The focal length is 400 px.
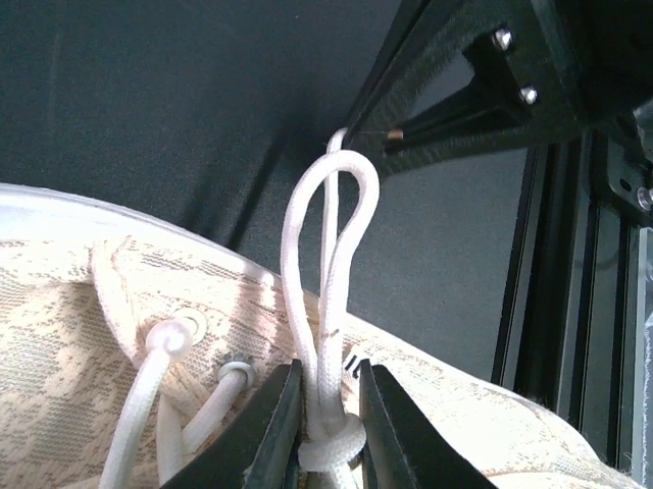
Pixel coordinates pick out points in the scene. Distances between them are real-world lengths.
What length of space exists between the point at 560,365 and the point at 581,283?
0.166ft

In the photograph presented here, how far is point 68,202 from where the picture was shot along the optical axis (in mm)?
92

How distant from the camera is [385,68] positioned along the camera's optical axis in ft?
0.427

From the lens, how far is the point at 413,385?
10.5 cm

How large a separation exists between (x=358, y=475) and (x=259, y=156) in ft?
0.390

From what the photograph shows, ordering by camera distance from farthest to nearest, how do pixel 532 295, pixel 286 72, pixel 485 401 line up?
pixel 532 295, pixel 286 72, pixel 485 401

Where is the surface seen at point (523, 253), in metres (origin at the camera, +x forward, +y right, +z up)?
(0.212, 0.105, -0.003)

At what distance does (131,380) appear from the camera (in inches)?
3.88

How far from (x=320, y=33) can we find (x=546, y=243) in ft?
0.535

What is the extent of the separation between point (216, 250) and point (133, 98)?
0.262ft

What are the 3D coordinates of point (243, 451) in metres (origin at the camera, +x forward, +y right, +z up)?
(0.056, -0.012, -0.029)

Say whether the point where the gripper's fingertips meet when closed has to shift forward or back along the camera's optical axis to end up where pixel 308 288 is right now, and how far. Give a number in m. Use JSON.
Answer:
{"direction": "forward", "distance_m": 0.060}

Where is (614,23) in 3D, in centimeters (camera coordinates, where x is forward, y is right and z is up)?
(10.4, 7.5, 5.9)

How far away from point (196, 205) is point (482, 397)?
0.374 ft

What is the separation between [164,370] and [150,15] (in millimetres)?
141

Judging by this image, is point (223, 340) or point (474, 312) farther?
point (474, 312)

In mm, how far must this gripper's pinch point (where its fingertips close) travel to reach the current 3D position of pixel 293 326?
17

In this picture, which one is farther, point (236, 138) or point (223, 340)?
point (236, 138)

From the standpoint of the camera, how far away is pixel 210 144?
0.154 metres

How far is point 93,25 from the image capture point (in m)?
0.145

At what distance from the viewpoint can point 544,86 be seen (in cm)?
11.6

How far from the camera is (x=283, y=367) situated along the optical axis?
87 millimetres

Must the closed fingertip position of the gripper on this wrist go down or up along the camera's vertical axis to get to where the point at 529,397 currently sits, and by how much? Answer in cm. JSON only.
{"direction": "down", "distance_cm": 4.0}

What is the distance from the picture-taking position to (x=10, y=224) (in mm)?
82

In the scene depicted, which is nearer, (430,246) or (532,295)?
(430,246)

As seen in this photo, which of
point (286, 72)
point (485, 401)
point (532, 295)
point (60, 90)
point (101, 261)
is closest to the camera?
point (101, 261)

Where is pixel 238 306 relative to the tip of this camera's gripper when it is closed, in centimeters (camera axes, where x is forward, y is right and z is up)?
(0.3, -2.3, 1.9)
